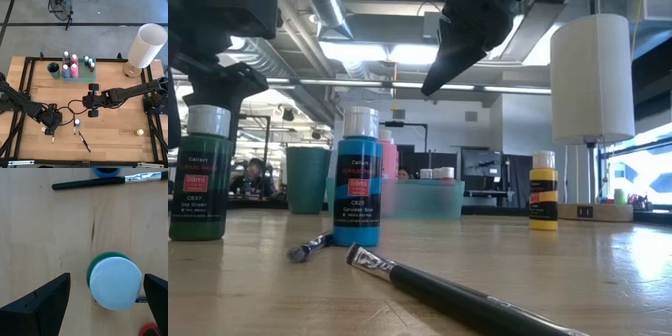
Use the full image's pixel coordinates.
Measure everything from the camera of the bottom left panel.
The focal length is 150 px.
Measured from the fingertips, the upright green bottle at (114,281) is 3.5 centimeters away.
